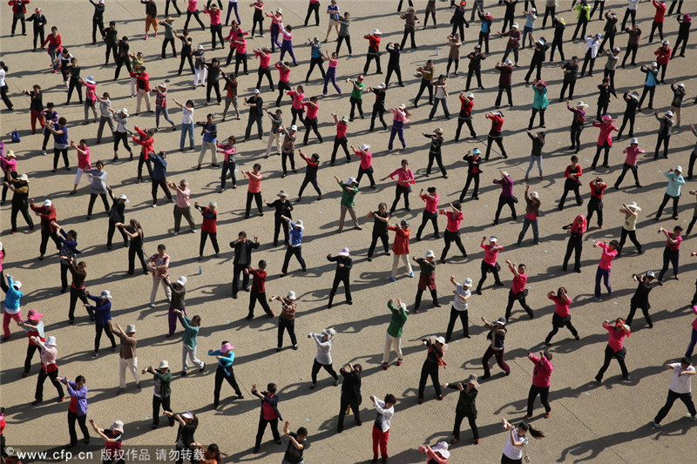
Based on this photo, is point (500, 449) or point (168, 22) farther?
point (168, 22)

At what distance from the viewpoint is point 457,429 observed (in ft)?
52.6

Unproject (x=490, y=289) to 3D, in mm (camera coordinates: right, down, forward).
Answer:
(3392, 1369, 20422)

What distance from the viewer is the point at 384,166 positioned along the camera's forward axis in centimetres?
2514

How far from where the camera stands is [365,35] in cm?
3225

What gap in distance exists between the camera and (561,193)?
2434cm

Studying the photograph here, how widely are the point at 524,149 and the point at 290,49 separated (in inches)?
353

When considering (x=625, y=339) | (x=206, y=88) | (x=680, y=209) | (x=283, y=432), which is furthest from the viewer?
(x=206, y=88)

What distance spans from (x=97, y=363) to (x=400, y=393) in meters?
6.35

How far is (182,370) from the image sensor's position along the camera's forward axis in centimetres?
1773

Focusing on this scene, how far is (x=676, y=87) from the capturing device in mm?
26422

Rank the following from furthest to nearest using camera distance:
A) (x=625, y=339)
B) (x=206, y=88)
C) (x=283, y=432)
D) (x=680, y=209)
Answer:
(x=206, y=88), (x=680, y=209), (x=625, y=339), (x=283, y=432)

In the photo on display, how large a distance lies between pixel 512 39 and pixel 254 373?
17.1m

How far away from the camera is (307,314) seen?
1956 cm

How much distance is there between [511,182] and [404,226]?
3594 mm

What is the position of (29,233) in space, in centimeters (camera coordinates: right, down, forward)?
(-821, 4, 2205)

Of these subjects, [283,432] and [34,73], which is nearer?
[283,432]

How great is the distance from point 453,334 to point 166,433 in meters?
6.55

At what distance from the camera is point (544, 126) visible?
27.3 m

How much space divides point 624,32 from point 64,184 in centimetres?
2189

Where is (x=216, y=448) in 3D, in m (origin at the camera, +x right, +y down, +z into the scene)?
(-2.19, 3.60, 14.22)

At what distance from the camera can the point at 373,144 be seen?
26203 millimetres

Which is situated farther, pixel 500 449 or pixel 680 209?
pixel 680 209
